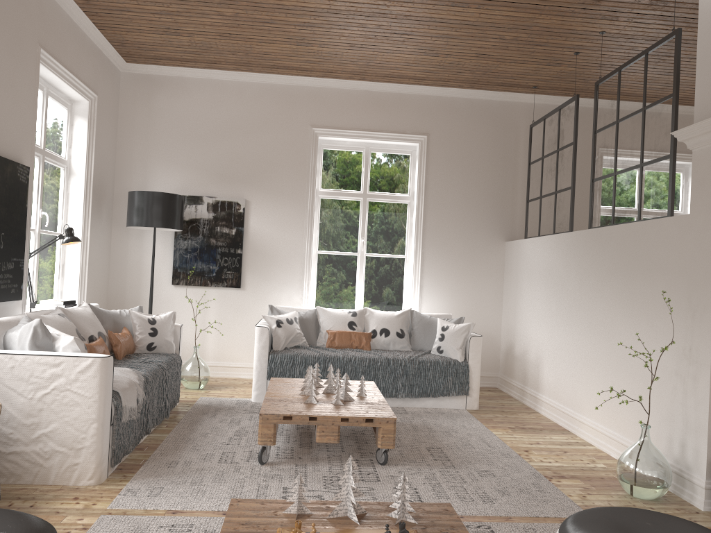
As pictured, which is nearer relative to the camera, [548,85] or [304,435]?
[304,435]

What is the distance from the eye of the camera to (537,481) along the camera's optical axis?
3425 mm

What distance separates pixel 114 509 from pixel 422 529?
5.02 feet

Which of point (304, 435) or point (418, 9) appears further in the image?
point (418, 9)

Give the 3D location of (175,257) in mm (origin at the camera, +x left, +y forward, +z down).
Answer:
(1807, 6174, -87)

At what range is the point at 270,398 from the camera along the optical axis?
3876 millimetres

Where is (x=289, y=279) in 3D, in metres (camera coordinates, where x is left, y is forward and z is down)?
(0.68, 6.30, 0.13)

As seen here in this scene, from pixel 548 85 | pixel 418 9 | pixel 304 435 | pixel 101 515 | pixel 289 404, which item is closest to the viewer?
pixel 101 515

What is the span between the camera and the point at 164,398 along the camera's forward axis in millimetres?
4178

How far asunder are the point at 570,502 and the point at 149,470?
220 cm

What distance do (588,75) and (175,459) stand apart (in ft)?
16.1

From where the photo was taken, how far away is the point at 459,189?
21.2 feet

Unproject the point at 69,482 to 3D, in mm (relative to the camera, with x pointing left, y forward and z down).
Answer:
(1400, 3016, 1060)

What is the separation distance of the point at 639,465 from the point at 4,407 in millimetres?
3211

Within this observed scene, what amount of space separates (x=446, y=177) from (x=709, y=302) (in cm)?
356

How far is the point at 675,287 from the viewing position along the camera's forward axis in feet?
11.4

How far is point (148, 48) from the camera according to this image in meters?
5.67

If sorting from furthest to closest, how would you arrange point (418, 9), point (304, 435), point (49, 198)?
1. point (49, 198)
2. point (418, 9)
3. point (304, 435)

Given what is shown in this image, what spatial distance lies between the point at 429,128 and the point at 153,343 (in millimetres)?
3549

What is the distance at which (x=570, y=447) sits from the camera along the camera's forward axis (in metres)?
4.19

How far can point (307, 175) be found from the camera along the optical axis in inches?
249

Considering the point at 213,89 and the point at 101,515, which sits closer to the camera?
the point at 101,515

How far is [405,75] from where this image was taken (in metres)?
6.08
